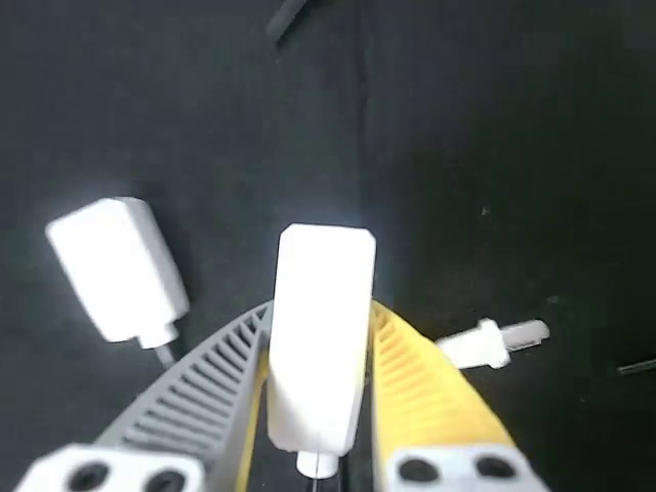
Can you see whether the two-prong plug at (115, 269) or the white outlet socket at (323, 271) is farther from the camera? Reply in plain English.
Farther: the two-prong plug
How far are pixel (427, 311) and the white outlet socket at (323, 271) from each other? Reply in plain English.
~0.075 metres
Looking at this photo, what's the depth of pixel (355, 337)? Reply in plain English.
About 0.110 metres from the camera.
For this image, determine the depth of pixel (486, 21). Reply in plain English.
Somewhere near 0.155 metres.
